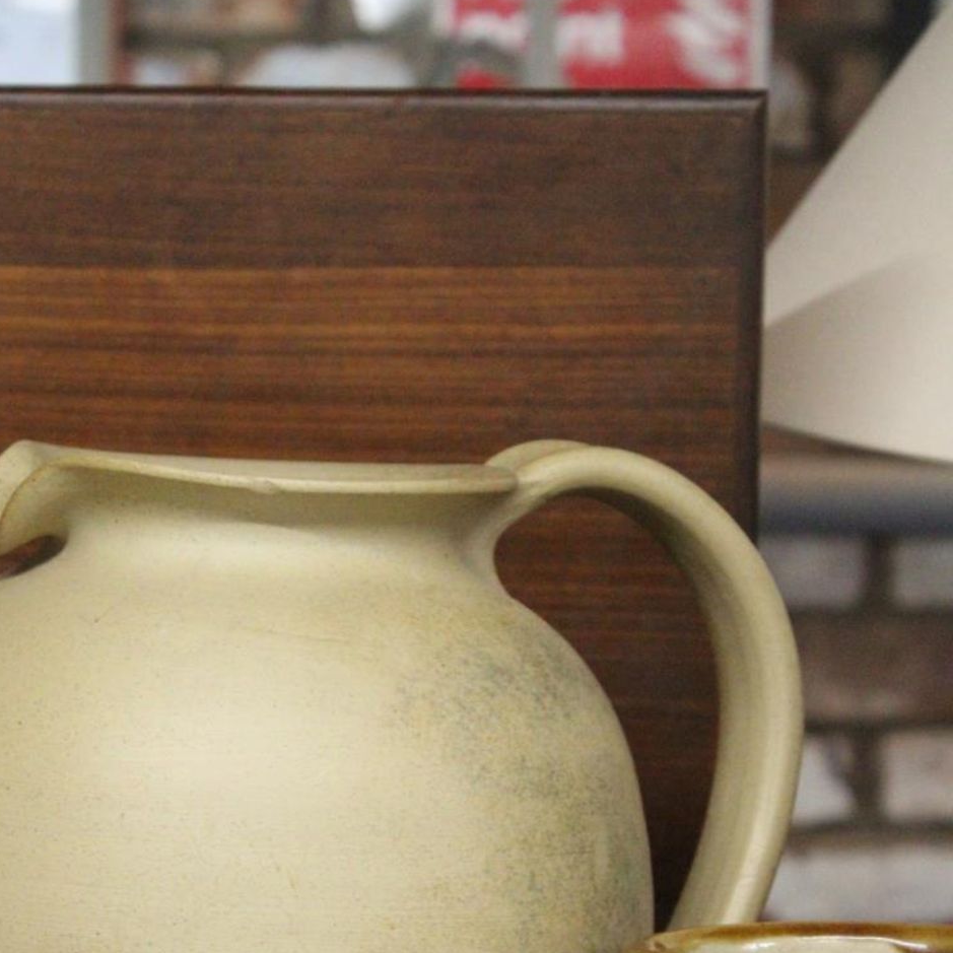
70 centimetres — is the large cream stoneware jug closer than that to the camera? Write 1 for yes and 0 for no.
0
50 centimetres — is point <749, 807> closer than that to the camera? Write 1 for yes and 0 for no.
0
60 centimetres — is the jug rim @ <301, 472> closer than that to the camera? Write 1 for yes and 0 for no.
0
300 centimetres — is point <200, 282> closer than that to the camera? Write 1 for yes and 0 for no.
1
